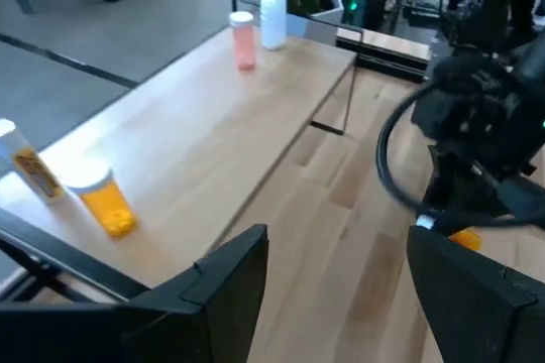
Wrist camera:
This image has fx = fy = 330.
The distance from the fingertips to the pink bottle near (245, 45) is 35 cm.
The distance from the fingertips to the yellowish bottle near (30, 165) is 25 cm.
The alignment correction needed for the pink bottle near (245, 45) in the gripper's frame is 9 cm to the left and 8 cm up.
